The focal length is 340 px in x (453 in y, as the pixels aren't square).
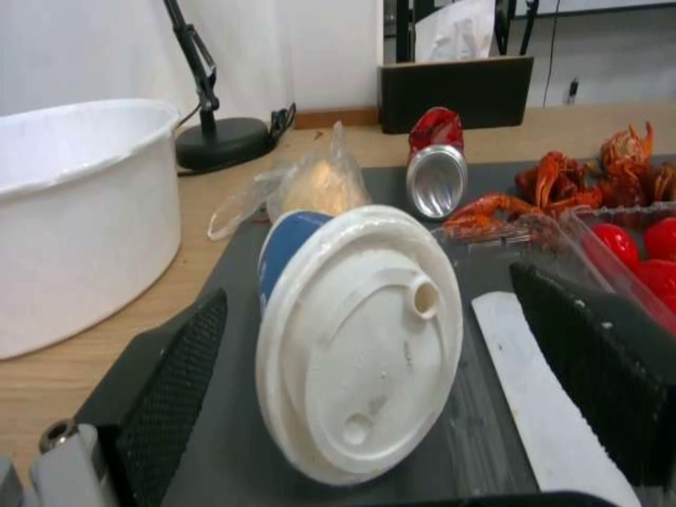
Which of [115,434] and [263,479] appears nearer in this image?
[115,434]

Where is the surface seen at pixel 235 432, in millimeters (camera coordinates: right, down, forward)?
(-53, 69, 178)

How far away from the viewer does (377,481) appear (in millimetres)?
153

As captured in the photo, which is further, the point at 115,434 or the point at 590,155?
the point at 590,155

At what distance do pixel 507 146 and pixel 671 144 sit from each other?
0.603 ft

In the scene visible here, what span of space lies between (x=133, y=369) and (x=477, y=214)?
0.894ft

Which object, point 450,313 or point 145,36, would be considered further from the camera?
point 145,36

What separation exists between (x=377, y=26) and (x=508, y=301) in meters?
0.472

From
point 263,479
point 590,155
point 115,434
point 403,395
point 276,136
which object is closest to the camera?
point 115,434

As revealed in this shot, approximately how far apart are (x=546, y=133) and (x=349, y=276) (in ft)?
1.660

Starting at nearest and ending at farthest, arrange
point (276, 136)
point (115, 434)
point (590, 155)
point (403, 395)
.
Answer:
point (115, 434) < point (403, 395) < point (590, 155) < point (276, 136)

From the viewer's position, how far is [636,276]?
20.9cm

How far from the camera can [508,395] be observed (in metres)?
0.172

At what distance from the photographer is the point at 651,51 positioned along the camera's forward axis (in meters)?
2.303

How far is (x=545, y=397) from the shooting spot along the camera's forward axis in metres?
0.168

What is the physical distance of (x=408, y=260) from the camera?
13.0cm

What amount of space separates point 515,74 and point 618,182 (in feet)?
0.865

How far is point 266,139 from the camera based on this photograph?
0.534 m

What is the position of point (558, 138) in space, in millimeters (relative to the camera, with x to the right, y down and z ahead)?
(313, -126, 479)

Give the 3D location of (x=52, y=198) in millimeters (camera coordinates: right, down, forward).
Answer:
(-169, -26, 201)

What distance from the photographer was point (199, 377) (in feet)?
0.324

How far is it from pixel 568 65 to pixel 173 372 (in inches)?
118.40

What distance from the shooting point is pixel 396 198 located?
36.8cm
